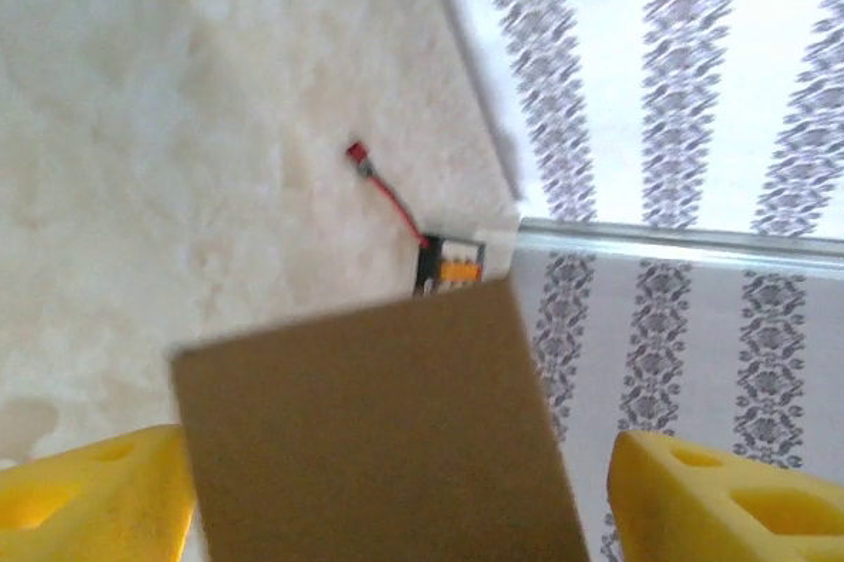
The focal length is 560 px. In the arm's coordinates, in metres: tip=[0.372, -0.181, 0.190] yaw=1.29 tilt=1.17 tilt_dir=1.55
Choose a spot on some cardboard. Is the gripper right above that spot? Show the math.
Cardboard: pixel (373, 446)
Where the gripper would land: left of the picture
Gap right in the picture ≈ -0.016 m, after correcting for the viewing angle (in raw pixels, the point is right of the landing spot)
Gap up in the picture ≈ 0.011 m
Picture right, in the arm's axes = (cos(yaw), sin(yaw)) = (cos(1.29), sin(1.29)) = (0.277, 0.961)
Picture up, in the arm's axes = (-sin(yaw), cos(yaw)) = (-0.961, 0.277)
Move = gap right * picture right + gap up * picture up = -0.016 * (0.277, 0.961) + 0.011 * (-0.961, 0.277) = (-0.015, -0.012) m
Target = tip + move = (0.372, -0.181) + (-0.015, -0.012) = (0.357, -0.193) m
Distance to move = sqrt((-0.015)^2 + (-0.012)^2) = 0.019 m
Lined up (within 0.02 m)? 0.019 < 0.02, so yes
